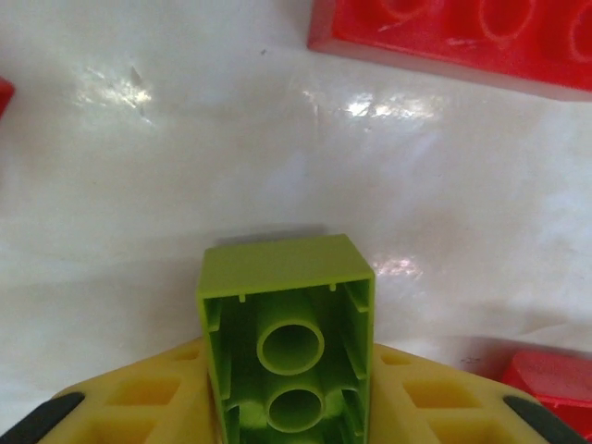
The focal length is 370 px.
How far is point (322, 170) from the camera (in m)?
0.081
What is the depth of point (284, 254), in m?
0.075
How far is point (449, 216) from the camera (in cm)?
9.1
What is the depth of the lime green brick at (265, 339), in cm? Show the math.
Real size ≈ 3.2 cm
Edges: (205, 339), (372, 339)
Size in the image = 372 - 205 = 167 px
Depth = focal length · real size / size in the image = 370 · 3.2 / 167 = 7.1 cm
